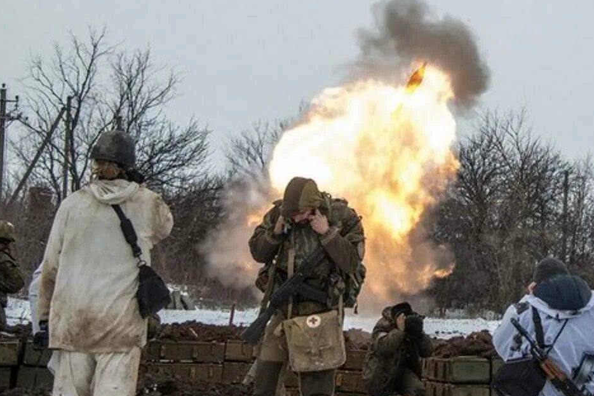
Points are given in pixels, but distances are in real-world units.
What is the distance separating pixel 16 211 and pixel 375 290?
15.2m

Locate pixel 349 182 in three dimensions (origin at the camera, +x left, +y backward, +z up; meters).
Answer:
(-1.33, -20.22, 0.39)

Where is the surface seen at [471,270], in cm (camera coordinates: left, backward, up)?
(-899, -4055, -374)

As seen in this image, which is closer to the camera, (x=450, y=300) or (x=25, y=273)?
(x=25, y=273)

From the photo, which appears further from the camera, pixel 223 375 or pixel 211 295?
pixel 211 295

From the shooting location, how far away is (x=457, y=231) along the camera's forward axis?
136 feet

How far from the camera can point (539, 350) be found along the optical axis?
4.41 meters

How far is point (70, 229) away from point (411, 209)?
1675 centimetres

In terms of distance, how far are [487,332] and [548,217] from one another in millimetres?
33369

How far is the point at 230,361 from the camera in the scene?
12.1m

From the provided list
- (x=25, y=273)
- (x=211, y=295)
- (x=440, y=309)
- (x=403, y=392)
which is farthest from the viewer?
(x=440, y=309)

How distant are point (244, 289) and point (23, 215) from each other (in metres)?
8.85

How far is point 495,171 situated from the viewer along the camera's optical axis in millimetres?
43488

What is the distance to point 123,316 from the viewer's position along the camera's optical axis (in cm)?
499

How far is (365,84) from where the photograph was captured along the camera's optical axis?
1917cm

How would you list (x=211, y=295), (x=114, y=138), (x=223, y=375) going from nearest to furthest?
(x=114, y=138)
(x=223, y=375)
(x=211, y=295)

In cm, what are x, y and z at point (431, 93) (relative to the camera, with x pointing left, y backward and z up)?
(-331, -1944, 258)

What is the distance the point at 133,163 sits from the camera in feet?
18.2

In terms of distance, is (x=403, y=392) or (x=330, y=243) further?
(x=403, y=392)

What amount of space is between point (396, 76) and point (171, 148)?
54.4ft

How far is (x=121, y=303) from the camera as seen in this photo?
5017mm

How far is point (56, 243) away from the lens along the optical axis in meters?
5.19

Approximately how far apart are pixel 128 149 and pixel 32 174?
1083 inches
